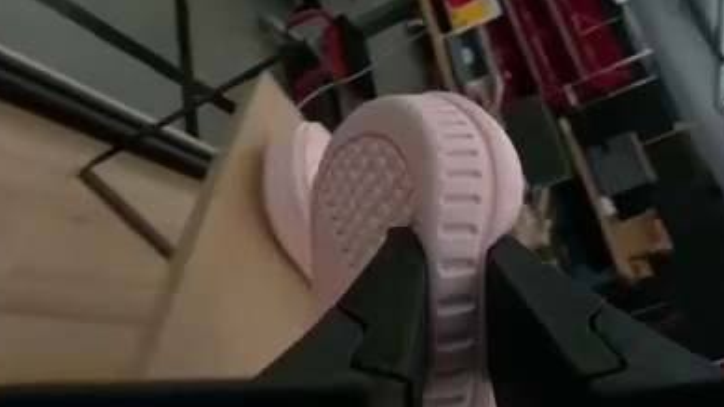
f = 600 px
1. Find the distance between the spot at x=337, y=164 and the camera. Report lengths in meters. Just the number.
0.12
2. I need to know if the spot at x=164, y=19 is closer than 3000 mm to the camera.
yes
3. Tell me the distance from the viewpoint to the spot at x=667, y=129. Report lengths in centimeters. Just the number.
417
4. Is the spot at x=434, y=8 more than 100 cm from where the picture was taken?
yes
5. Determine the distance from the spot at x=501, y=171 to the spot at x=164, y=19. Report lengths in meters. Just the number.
2.20
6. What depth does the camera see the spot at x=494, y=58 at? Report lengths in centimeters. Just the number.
210
